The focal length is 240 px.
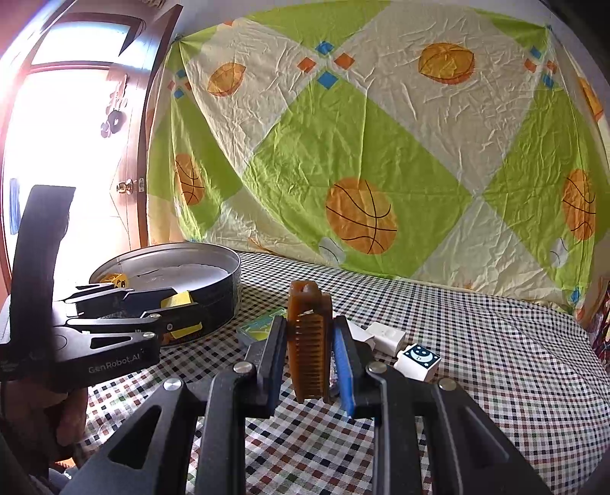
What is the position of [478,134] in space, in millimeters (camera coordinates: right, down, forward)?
(334, -249, 315)

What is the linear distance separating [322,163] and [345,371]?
1.485 ft

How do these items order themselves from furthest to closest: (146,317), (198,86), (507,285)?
(198,86) → (507,285) → (146,317)

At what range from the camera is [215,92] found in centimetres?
49.5

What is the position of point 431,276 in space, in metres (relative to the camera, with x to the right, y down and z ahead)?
(0.266, 0.031, 0.453)

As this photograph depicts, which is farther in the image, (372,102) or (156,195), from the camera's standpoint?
(156,195)

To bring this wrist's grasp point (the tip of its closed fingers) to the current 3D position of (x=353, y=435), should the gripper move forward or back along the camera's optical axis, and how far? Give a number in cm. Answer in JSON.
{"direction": "forward", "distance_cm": 2.4}

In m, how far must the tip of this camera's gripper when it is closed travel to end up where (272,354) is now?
0.043

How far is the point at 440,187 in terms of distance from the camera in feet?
1.260

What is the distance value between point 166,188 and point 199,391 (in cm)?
81.2

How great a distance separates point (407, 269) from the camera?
0.471 metres

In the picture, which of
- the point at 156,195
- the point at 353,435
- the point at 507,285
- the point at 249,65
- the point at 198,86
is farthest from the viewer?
the point at 156,195

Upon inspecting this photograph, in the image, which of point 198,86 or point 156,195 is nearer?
point 198,86

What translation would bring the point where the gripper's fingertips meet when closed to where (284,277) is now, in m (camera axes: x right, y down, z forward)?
(-0.048, -0.005, 0.352)

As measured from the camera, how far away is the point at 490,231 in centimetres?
36.3

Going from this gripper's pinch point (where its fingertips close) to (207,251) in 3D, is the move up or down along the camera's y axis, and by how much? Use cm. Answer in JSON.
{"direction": "up", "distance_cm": 5.7}

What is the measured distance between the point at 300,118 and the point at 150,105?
64.1 cm

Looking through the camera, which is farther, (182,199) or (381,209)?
(182,199)

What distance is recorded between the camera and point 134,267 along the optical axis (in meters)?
0.380

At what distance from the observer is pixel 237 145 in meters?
0.523

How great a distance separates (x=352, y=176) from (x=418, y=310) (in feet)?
0.935

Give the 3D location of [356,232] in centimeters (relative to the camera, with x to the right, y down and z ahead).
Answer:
(10.3, -6.1, 48.3)

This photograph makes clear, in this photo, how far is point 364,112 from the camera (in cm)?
39.3

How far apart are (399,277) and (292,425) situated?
0.402 m

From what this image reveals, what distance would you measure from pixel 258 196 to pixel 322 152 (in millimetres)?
197

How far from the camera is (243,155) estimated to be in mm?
526

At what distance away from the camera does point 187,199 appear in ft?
2.034
